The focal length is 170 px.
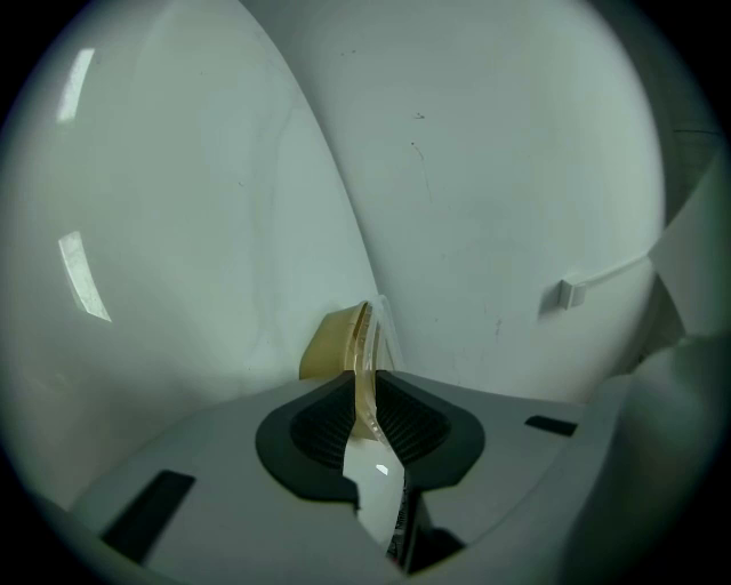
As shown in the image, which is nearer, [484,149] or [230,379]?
[230,379]

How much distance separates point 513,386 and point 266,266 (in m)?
0.903

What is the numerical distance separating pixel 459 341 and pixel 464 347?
0.036m

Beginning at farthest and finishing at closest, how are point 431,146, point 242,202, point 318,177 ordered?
point 431,146
point 318,177
point 242,202

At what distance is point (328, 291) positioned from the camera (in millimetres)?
204

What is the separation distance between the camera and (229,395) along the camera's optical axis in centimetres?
7.5

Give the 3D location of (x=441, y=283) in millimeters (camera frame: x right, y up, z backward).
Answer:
(187, 18, -406)

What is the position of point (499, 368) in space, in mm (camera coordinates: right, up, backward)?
(482, -279, -499)

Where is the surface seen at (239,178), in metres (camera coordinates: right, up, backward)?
(-0.101, 0.090, -0.105)

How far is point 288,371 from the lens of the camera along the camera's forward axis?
12.3cm

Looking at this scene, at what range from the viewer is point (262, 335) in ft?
0.360

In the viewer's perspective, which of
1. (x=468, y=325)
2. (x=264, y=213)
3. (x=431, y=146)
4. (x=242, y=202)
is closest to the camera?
(x=242, y=202)

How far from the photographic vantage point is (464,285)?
15.67 inches

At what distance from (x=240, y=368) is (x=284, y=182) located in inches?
7.20

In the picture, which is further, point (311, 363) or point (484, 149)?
point (484, 149)

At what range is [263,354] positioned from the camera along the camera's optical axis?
4.19 inches

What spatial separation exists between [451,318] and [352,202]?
0.389m

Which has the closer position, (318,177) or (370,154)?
(318,177)

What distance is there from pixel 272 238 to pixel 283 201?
0.162ft

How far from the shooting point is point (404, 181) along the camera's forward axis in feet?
1.047

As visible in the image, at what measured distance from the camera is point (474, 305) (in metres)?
0.418

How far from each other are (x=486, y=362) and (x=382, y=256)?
0.507m

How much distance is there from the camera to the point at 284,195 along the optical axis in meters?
0.158
